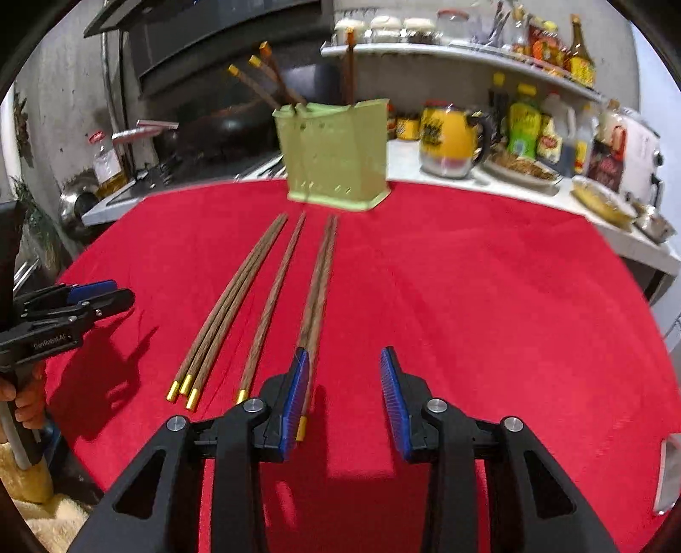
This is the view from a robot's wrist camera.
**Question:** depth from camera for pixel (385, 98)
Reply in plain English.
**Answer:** It's roughly 624 mm from the lens.

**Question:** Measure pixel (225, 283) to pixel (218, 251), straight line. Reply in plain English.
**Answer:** Around 67 mm.

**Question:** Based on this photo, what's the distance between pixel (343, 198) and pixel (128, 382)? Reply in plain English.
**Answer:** 313 mm or so.

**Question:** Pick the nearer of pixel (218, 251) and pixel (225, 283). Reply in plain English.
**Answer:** Looks like pixel (225, 283).

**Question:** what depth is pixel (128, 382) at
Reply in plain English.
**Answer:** Depth: 154 mm.

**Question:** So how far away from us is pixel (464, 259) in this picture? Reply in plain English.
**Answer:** Roughly 235 mm from the viewpoint.

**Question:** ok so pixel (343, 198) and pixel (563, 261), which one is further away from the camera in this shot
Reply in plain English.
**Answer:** Pixel (343, 198) is more distant.

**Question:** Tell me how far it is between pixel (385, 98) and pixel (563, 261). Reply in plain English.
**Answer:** About 689 mm, straight-line.

